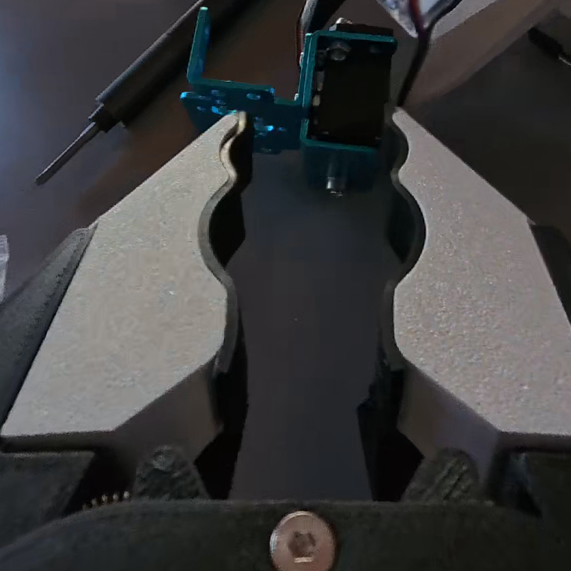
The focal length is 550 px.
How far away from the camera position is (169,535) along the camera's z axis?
5.8 cm

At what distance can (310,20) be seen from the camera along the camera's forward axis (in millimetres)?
165

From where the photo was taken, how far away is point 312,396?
0.172 m

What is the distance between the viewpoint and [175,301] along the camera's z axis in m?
0.084

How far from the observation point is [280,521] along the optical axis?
0.192 feet

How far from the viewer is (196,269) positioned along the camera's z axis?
0.088 metres

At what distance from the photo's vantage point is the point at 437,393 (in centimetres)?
7.1

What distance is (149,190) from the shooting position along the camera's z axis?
4.06 inches

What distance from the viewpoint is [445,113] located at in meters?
0.193
